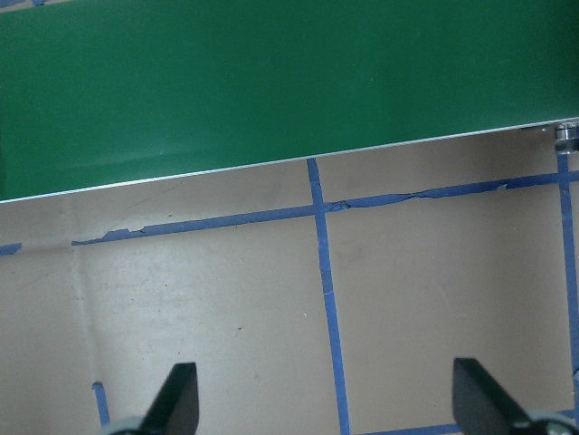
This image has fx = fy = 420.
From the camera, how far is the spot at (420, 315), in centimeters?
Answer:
42 centimeters
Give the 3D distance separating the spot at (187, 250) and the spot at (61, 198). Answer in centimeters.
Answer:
14 centimeters
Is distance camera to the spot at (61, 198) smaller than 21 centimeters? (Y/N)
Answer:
N
